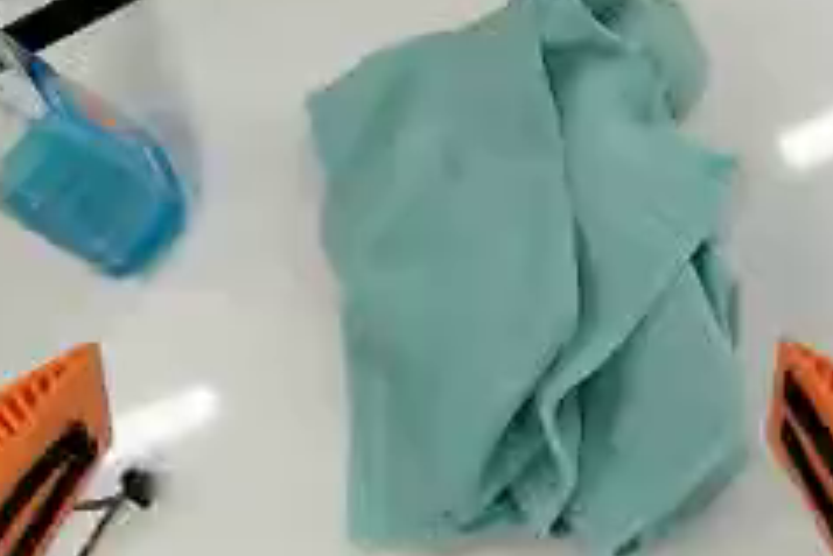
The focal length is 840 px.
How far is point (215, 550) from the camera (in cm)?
33.7
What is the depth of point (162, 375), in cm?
37.9
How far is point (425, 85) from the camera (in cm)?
34.4
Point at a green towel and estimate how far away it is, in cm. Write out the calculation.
Pixel: (523, 208)
Endpoints: (336, 272), (712, 235)
Size in pixels = sqrt((712 - 336)^2 + (272 - 235)^2) = 378 px
True size ≈ 14.3 cm
Distance from the camera = focal length * true size / size in pixels = 840 * 14.3 / 378 = 31.8 cm
